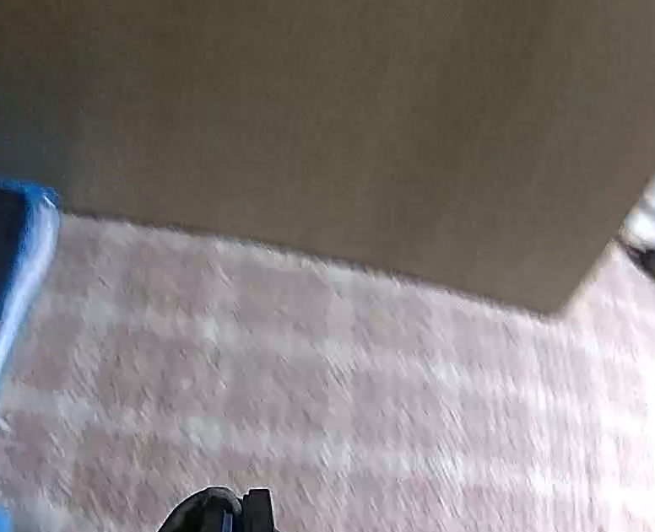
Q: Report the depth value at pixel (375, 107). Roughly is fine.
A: 6 in
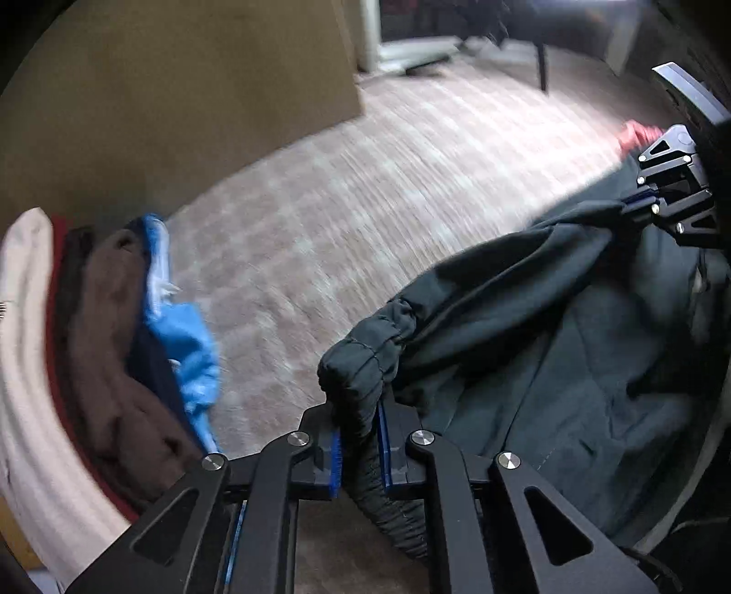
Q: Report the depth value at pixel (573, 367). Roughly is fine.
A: 6 in
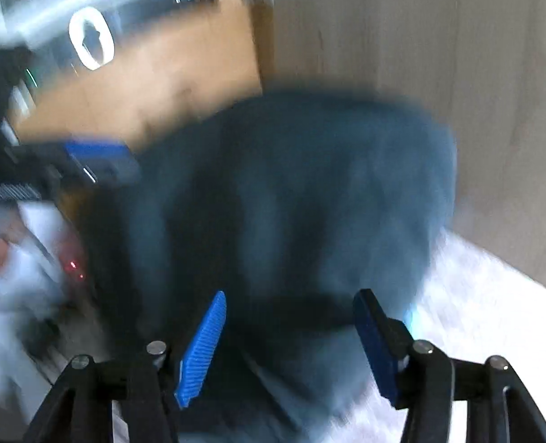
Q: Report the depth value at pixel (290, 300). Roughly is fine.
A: 5 in
